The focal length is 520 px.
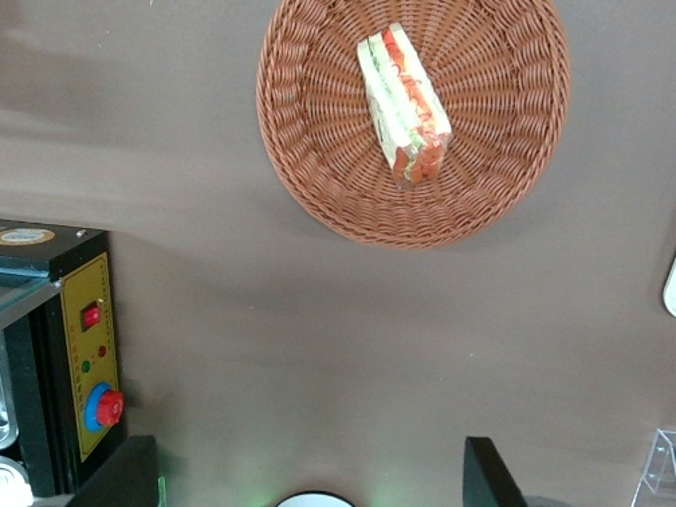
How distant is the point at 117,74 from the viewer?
0.566m

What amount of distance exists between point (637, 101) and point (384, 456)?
20.56 inches

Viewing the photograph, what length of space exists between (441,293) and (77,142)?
44.8cm

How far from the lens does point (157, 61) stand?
0.559 meters

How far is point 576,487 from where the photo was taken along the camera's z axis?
0.680 meters

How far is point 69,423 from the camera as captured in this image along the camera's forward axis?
1.851 feet

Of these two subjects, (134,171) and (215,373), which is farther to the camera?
(215,373)

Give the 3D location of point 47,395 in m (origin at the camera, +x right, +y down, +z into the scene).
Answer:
(-0.302, 0.147, 0.540)

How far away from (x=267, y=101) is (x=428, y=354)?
35.0cm

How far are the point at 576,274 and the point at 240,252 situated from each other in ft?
1.279

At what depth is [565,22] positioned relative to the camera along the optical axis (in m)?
0.510

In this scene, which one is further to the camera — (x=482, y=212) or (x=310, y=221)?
(x=310, y=221)

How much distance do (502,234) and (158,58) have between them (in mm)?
415

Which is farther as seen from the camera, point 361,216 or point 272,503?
point 272,503

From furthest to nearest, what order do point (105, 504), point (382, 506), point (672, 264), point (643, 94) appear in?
1. point (382, 506)
2. point (672, 264)
3. point (643, 94)
4. point (105, 504)

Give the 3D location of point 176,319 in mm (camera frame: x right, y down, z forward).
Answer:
(-202, 84, 653)

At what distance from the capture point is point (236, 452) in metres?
0.711

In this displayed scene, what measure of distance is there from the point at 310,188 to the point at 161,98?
0.190m

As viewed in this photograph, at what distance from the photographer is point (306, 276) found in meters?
0.620

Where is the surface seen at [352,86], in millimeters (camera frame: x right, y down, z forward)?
(15, -170, 540)

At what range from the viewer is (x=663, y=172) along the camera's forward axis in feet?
1.787

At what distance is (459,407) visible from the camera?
0.657m

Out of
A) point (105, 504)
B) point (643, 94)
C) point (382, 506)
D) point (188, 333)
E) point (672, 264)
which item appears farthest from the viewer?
point (382, 506)
